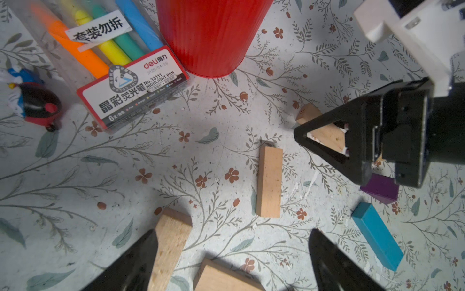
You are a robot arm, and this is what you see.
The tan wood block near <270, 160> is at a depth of 19 cm.
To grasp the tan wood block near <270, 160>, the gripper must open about 3 cm.
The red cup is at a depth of 13 cm.
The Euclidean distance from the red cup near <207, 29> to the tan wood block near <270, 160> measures 14 cm.
